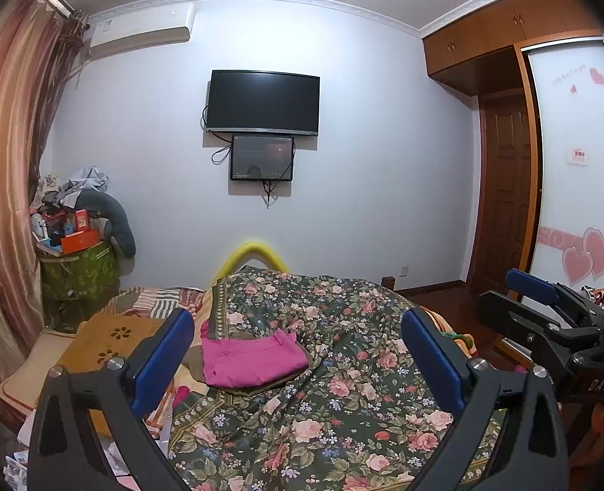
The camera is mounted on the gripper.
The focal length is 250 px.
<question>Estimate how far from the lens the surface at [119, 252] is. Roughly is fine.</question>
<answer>Close to 1.43 metres.</answer>
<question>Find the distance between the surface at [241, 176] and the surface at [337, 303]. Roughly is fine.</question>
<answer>Roughly 1.01 metres.</answer>
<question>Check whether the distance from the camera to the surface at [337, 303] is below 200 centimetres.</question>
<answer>yes</answer>
